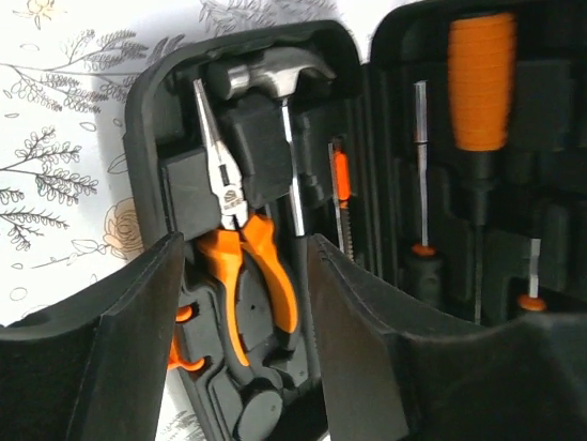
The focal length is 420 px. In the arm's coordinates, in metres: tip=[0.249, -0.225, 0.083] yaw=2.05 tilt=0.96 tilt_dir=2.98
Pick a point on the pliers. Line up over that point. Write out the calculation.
Pliers: at (245, 231)
Spot straight below the gripper: (179, 219)
Error right in the picture ≈ 0.039 m
Error up in the picture ≈ -0.012 m
Picture right, in the arm's axes = (cos(yaw), sin(yaw)) = (cos(2.05), sin(2.05)) = (-0.461, 0.887)
Picture up, in the arm's axes = (-sin(yaw), cos(yaw)) = (-0.887, -0.461)
Move = error right × picture right + error up × picture up = 0.039 × (-0.461, 0.887) + (-0.012) × (-0.887, -0.461) = (-0.007, 0.040) m
New position = tip + move = (0.249, -0.225) + (-0.007, 0.040) = (0.242, -0.185) m
Distance to move = √((-0.007)² + 0.040²) = 0.041 m
Lined up already (within 0.02 m)? 0.041 ≥ 0.02, so no
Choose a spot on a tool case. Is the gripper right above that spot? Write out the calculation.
Tool case: at (361, 108)
Spot straight below the gripper: (179, 219)
Error right in the picture ≈ 0.118 m
Error up in the picture ≈ 0.050 m
Picture right, in the arm's axes = (cos(yaw), sin(yaw)) = (cos(2.05), sin(2.05)) = (-0.461, 0.887)
Picture up, in the arm's axes = (-sin(yaw), cos(yaw)) = (-0.887, -0.461)
Move = error right × picture right + error up × picture up = 0.118 × (-0.461, 0.887) + 0.050 × (-0.887, -0.461) = (-0.099, 0.082) m
New position = tip + move = (0.249, -0.225) + (-0.099, 0.082) = (0.150, -0.143) m
Distance to move = √((-0.099)² + 0.082²) = 0.129 m
Lined up (within 0.02 m)? 0.129 ≥ 0.02, so no
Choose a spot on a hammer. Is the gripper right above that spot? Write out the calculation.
Hammer: at (274, 71)
Spot straight below the gripper: (179, 219)
Error right in the picture ≈ 0.054 m
Error up in the picture ≈ 0.068 m
Picture right, in the arm's axes = (cos(yaw), sin(yaw)) = (cos(2.05), sin(2.05)) = (-0.461, 0.887)
Picture up, in the arm's axes = (-sin(yaw), cos(yaw)) = (-0.887, -0.461)
Move = error right × picture right + error up × picture up = 0.054 × (-0.461, 0.887) + 0.068 × (-0.887, -0.461) = (-0.085, 0.017) m
New position = tip + move = (0.249, -0.225) + (-0.085, 0.017) = (0.164, -0.208) m
Distance to move = √((-0.085)² + 0.017²) = 0.087 m
Lined up (within 0.02 m)? 0.087 ≥ 0.02, so no
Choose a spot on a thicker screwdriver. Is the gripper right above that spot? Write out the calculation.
Thicker screwdriver: at (482, 44)
Spot straight below the gripper: (179, 219)
Error right in the picture ≈ 0.105 m
Error up in the picture ≈ 0.076 m
Picture right, in the arm's axes = (cos(yaw), sin(yaw)) = (cos(2.05), sin(2.05)) = (-0.461, 0.887)
Picture up, in the arm's axes = (-sin(yaw), cos(yaw)) = (-0.887, -0.461)
Move = error right × picture right + error up × picture up = 0.105 × (-0.461, 0.887) + 0.076 × (-0.887, -0.461) = (-0.116, 0.058) m
New position = tip + move = (0.249, -0.225) + (-0.116, 0.058) = (0.133, -0.167) m
Distance to move = √((-0.116)² + 0.058²) = 0.130 m
Lined up (within 0.02 m)? 0.130 ≥ 0.02, so no
